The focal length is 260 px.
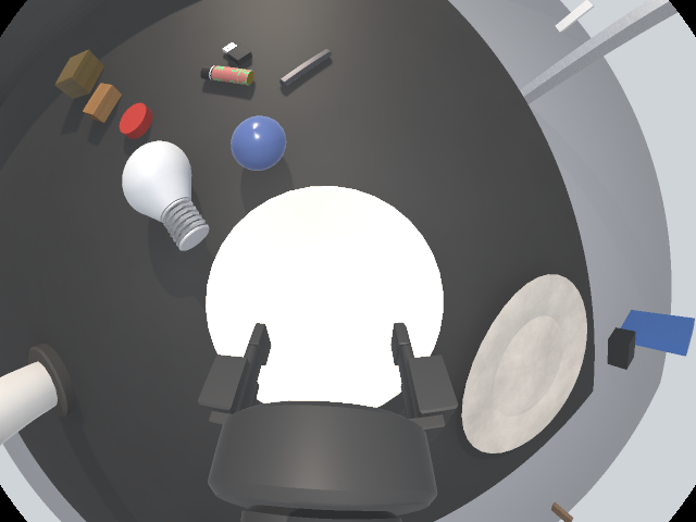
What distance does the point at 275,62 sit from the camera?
0.593ft

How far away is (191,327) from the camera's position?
17.2cm

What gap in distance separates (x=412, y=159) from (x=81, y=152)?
1.122 ft

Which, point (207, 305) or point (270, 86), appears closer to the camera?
point (207, 305)

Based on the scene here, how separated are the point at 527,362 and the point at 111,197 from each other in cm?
44.5

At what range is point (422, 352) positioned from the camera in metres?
0.18

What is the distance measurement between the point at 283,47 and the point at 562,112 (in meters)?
1.88

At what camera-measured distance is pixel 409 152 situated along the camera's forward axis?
0.20 m

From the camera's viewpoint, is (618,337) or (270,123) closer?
(270,123)

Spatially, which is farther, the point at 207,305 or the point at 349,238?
the point at 349,238

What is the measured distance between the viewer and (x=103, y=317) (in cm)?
15.7

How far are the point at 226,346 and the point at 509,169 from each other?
11.67 inches

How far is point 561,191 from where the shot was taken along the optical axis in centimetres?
22.9

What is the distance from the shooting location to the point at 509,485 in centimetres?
101.2

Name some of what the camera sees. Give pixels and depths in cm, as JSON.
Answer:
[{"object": "plug", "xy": [237, 53], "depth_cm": 16.7}, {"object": "battery", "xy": [227, 74], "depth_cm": 16.2}, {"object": "plate", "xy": [325, 294], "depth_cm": 18.4}, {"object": "cap", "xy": [136, 121], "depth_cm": 14.9}, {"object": "ball", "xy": [258, 143], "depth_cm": 14.4}, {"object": "bulb", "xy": [164, 191], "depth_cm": 12.9}]

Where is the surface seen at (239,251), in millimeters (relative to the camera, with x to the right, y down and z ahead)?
(-72, -6, 161)

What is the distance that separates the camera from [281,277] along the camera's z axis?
0.18 meters

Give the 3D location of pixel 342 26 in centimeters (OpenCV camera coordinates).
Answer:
(-0.6, -24.4, 19.0)
